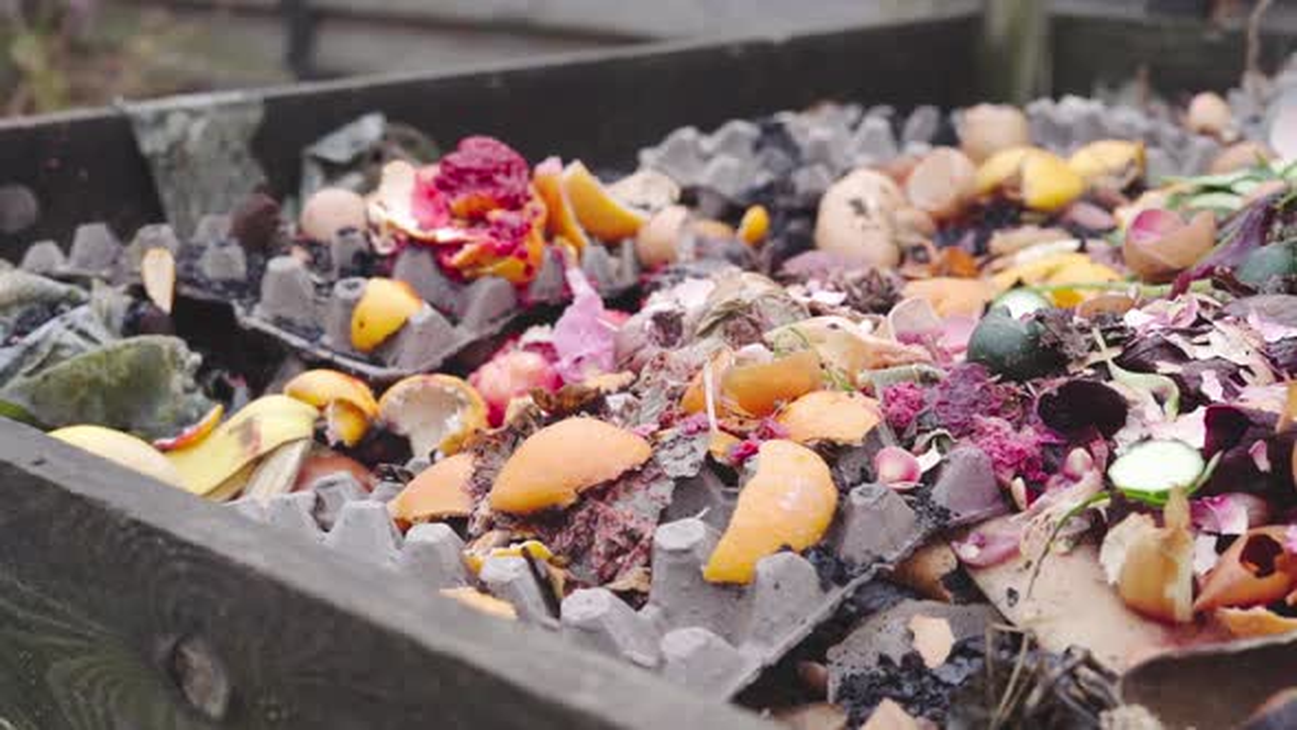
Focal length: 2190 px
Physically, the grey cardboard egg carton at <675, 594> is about 32.2 centimetres in length.
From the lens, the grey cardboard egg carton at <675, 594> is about 94.6 centimetres away.
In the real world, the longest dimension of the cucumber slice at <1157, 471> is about 4.2 centimetres.
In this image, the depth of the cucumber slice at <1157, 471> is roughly 93.2 centimetres.
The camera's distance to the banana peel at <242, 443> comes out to 119.9 centimetres.
